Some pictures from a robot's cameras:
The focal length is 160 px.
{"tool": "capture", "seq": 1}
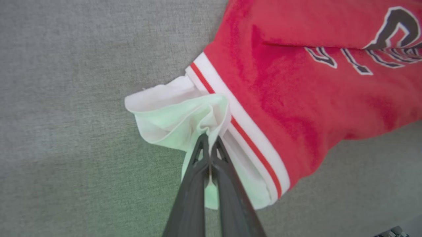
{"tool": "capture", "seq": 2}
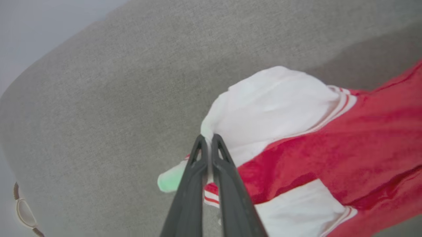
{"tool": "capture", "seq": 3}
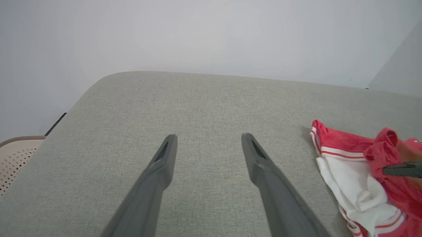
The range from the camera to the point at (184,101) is 13.7 inches.
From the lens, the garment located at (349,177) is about 8.9 inches away.
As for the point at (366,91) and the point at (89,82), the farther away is the point at (89,82).
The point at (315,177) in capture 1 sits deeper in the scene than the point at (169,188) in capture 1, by 0.9 inches.
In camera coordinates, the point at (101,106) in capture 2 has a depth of 8.5 inches.
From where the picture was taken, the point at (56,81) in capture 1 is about 4.2 inches away.
